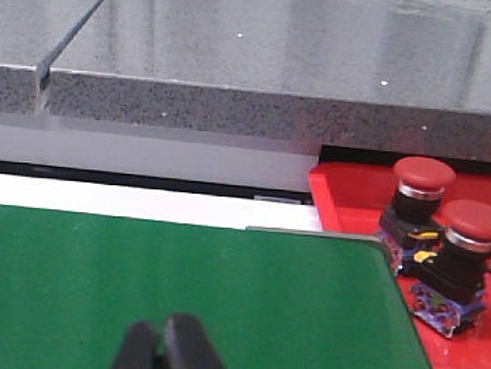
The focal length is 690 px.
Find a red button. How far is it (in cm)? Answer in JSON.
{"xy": [426, 174], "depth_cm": 43.0}
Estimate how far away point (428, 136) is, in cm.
50.5
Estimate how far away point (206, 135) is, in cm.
53.3
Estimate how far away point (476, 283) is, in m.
0.39
